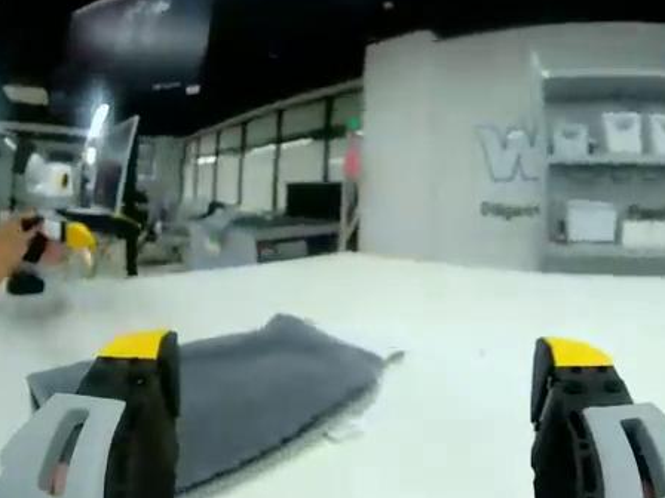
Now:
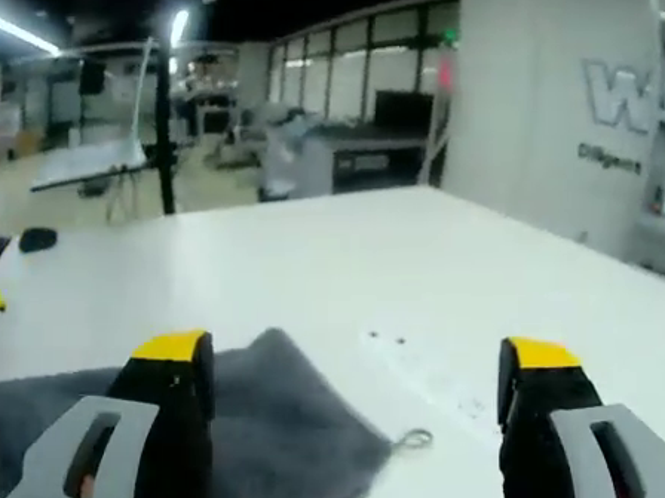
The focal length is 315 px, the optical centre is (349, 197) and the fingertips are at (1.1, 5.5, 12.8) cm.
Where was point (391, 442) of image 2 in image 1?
[382, 356]
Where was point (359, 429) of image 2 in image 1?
[358, 350]
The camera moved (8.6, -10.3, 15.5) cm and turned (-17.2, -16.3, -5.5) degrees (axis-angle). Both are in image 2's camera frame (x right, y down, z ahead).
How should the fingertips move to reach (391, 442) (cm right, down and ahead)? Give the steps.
In image 1: (382, 356)
Lens distortion: too large to triangulate
Depth by eye ≈ 18.8 cm
Right of the camera ≈ 3.2 cm
Down from the camera ≈ 19.1 cm
From the fingertips = (right, down, depth) − fingertips = (3.2, 19.1, 18.8) − (1.1, 5.5, 12.8) = (2.1, 13.6, 6.0) cm
Is that point where the fingertips would close? no
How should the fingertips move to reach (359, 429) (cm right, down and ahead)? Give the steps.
In image 1: (358, 350)
Lens distortion: too large to triangulate
Depth by eye ≈ 19.5 cm
Right of the camera ≈ 0.8 cm
Down from the camera ≈ 17.9 cm
From the fingertips = (right, down, depth) − fingertips = (0.8, 17.9, 19.5) − (1.1, 5.5, 12.8) = (-0.3, 12.4, 6.7) cm
Is that point where the fingertips would close? no
